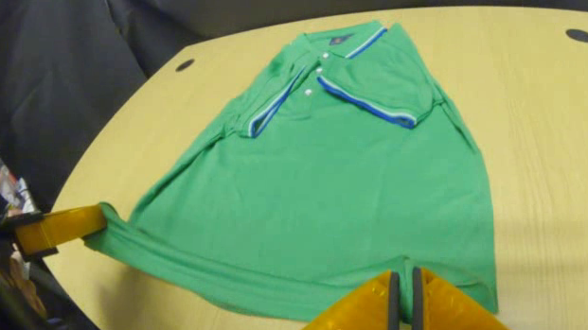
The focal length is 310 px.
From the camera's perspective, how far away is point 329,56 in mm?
449

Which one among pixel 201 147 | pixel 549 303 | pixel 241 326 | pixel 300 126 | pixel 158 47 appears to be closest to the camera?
pixel 549 303

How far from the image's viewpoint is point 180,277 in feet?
0.888

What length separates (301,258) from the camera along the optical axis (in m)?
0.247

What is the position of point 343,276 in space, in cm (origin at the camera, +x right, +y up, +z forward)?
(3.2, -9.7, 22.0)

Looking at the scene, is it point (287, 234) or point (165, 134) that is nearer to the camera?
point (287, 234)

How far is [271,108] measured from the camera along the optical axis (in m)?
0.395

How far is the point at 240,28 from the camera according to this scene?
2.400ft

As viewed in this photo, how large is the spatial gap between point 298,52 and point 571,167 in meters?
0.438

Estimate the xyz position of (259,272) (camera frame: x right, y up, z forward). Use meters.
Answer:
(-0.036, -0.104, 0.250)

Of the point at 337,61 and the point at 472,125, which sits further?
the point at 337,61

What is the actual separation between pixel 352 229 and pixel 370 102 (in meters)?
0.168

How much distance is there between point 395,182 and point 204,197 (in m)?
0.213

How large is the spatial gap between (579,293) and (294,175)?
11.05 inches

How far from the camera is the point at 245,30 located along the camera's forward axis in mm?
731

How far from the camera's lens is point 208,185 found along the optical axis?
35.2 cm

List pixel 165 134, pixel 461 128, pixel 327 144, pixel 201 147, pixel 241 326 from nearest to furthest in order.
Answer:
pixel 241 326 < pixel 461 128 < pixel 327 144 < pixel 201 147 < pixel 165 134

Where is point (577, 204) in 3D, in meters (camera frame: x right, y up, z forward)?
(0.218, -0.043, 0.163)

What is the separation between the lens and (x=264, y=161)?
1.123 feet

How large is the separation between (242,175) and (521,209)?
279mm

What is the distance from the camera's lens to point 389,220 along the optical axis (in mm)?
236

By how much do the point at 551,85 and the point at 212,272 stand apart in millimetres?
434

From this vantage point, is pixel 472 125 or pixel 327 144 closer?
pixel 472 125
